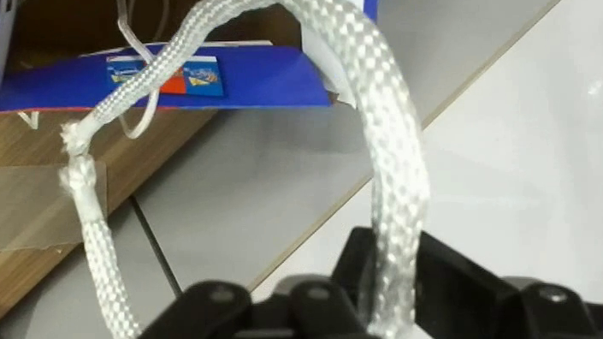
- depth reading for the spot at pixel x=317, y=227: 50.7 cm
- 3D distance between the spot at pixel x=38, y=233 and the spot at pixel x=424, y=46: 43.5 cm
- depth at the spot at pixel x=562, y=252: 36.9 cm
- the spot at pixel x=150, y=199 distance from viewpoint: 70.1 cm
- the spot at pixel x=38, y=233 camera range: 64.8 cm
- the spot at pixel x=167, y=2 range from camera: 61.6 cm
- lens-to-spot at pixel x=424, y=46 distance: 59.3 cm
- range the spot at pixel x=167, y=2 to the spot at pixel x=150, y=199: 21.9 cm
